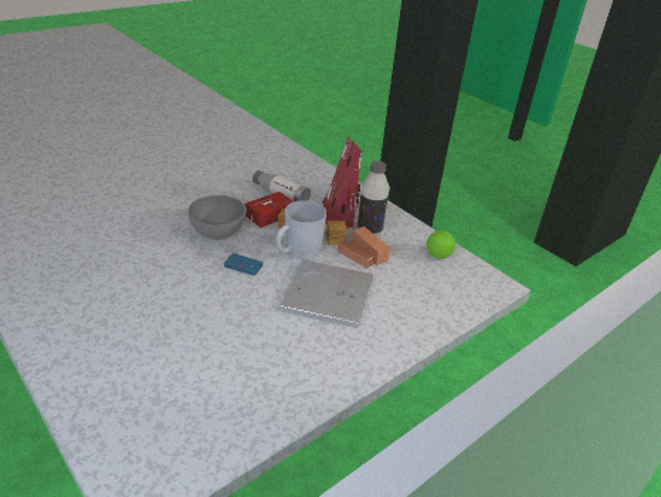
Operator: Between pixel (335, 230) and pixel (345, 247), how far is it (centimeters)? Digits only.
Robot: 4.3
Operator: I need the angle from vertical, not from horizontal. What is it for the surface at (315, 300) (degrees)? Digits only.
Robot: 90
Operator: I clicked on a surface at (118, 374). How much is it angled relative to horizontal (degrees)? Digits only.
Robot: 0
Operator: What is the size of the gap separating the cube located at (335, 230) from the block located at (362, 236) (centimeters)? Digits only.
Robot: 1.2
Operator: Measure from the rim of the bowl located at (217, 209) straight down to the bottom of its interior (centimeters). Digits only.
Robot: 5.0
